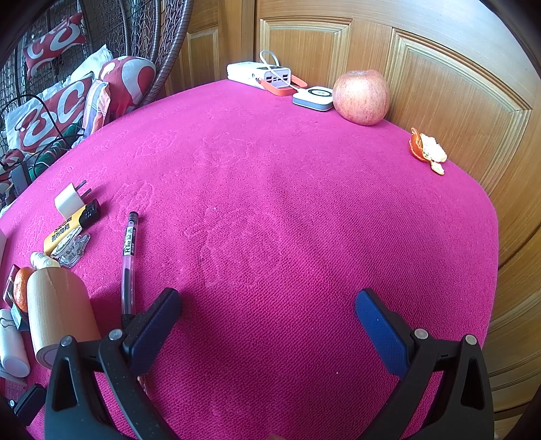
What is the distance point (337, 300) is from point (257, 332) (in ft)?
0.160

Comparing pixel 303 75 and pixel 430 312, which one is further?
pixel 303 75

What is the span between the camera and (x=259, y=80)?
31.1 centimetres

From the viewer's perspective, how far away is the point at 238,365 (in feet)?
0.292

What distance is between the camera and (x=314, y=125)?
0.233 metres

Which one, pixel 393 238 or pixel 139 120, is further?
pixel 139 120

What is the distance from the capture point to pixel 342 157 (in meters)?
0.191

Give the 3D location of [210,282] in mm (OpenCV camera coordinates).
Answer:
(-34, 32, 117)

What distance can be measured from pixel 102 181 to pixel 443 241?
34.5 cm

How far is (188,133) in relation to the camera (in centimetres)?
22.3

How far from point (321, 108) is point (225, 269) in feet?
0.853

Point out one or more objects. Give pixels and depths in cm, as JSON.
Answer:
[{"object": "white power bank", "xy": [257, 74], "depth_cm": 31.1}, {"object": "apple", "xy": [360, 98], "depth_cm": 20.5}, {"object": "pen", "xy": [128, 261], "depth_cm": 11.4}]

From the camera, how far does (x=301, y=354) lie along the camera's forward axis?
93 mm

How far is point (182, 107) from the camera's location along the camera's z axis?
28.4 centimetres

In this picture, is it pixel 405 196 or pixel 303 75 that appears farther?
pixel 303 75

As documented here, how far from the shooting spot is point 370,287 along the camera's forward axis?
0.113m

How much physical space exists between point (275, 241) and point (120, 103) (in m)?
0.402

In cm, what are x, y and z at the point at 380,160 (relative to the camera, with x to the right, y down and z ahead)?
(12.0, -7.3, 19.2)
